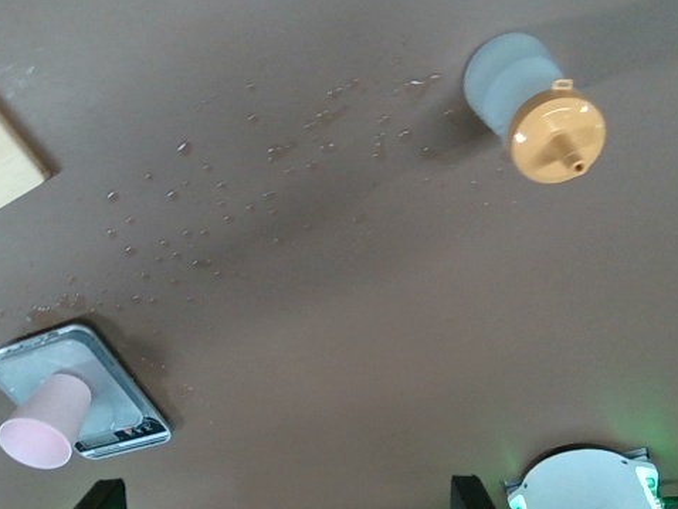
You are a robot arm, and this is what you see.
Is the sauce at <529, 97> nearer the camera than the spot at pixel <281, 214>, or is it the reverse? The sauce at <529, 97> is closer to the camera.
What is the distance between the camera and the spot at pixel <336, 411>? In mm, please. Estimated at 683 millimetres.
Could you estimate how far the spot at pixel <607, 377> is from the camera? In mm, please. 628 millimetres.
How far into the scene is the spot at pixel <107, 379>, counting from the camera? In mm, please. It's roughly 624 millimetres from the lens.
Work out whether the spot at pixel <438, 245> or the spot at pixel <362, 77> is the more distant one. Looks like the spot at pixel <438, 245>.
Let me know the depth of the spot at pixel <287, 160>. In mm, please. Close to 516 millimetres.
